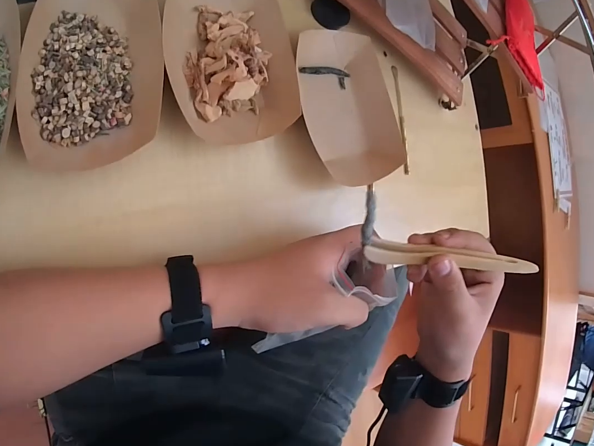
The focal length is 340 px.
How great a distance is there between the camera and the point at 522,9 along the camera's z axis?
1.023 ft

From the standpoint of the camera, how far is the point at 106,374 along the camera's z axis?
1.109 feet

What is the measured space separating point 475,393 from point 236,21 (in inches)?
41.81

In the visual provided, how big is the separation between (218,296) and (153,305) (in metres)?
0.048

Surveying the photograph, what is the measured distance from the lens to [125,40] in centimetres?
24.2

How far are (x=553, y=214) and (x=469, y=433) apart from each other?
0.762 meters

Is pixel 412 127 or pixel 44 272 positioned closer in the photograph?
pixel 44 272

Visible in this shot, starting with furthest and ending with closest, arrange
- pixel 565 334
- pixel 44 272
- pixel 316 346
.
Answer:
1. pixel 565 334
2. pixel 316 346
3. pixel 44 272

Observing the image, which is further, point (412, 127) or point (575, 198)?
point (575, 198)

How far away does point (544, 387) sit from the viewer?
0.676 meters

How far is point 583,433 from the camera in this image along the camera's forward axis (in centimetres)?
144.4

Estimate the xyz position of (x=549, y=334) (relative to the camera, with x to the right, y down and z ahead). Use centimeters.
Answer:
(62.6, 26.6, 64.0)

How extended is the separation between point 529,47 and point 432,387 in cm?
44.4

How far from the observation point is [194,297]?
0.719ft

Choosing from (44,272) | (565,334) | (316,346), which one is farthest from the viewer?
(565,334)

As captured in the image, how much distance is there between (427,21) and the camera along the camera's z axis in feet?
1.138

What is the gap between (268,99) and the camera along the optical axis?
0.308m

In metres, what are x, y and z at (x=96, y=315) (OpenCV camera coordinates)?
(-0.140, 0.061, 0.201)

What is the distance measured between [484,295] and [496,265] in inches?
1.29

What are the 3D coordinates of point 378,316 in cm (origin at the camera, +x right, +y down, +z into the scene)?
(13.0, 15.0, 52.4)

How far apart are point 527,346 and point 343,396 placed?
23.05 inches

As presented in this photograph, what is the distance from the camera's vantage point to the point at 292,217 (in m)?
0.333
